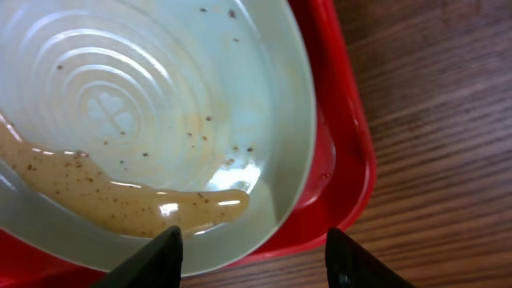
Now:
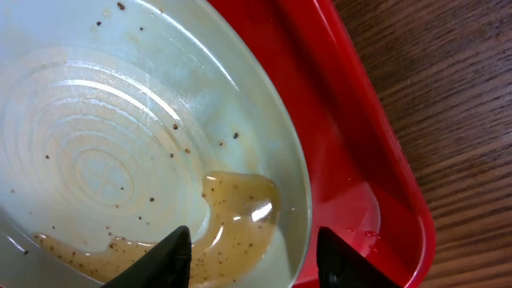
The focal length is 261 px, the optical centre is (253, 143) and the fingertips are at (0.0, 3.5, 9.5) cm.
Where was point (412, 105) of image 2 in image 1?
[372, 60]
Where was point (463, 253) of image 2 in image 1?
[396, 197]
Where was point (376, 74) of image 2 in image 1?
[347, 28]
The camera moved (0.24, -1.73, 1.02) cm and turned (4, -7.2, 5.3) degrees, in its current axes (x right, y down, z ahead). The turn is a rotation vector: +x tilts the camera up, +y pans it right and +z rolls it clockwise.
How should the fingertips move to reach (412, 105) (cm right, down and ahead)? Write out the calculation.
In image 1: (372, 60)
Lens distortion: small
Without the rotation = (372, 60) rotated by (-4, 7.2, -5.3) degrees = (403, 62)
Parallax in y = 62 - 105 = -43 px
Pixels from centre = 62 - 143 = -81 px
Depth = (focal length * move down - pixels from centre * move ahead) / parallax = (261 * (-1.73) - (-81) * 1.02) / (-43) = (-451.53 - (-82.62)) / (-43) = -368.91 / (-43) = 8.6 cm
Right of the camera = (x - centre x) * depth / focal length = (412 - 253) * 8.6 / 261 = 5.2 cm
Down from the camera = (y - centre y) * depth / focal length = (105 - 143) * 8.6 / 261 = -1.3 cm
Offset = (right, down, depth) - fingertips = (5.2, -1.3, 8.6) - (0.0, 3.5, 9.5) = (5.2, -4.8, -0.9) cm
Would closing now pinch that exact spot? no
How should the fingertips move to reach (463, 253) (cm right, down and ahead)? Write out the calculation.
In image 1: (396, 197)
Lens distortion: small
Without the rotation = (396, 197) rotated by (-4, 7.2, -5.3) degrees = (451, 205)
Parallax in y = 205 - 253 = -48 px
Pixels from centre = 205 - 143 = 62 px
Depth = (focal length * move down - pixels from centre * move ahead) / parallax = (261 * (-1.73) - 62 * 1.02) / (-48) = (-451.53 - 63.24) / (-48) = -514.77 / (-48) = 10.7 cm
Right of the camera = (x - centre x) * depth / focal length = (463 - 253) * 10.7 / 261 = 8.6 cm
Down from the camera = (y - centre y) * depth / focal length = (253 - 143) * 10.7 / 261 = 4.5 cm
Offset = (right, down, depth) - fingertips = (8.6, 4.5, 10.7) - (0.0, 3.5, 9.5) = (8.6, 1.0, 1.2) cm
Would closing now pinch that exact spot? no
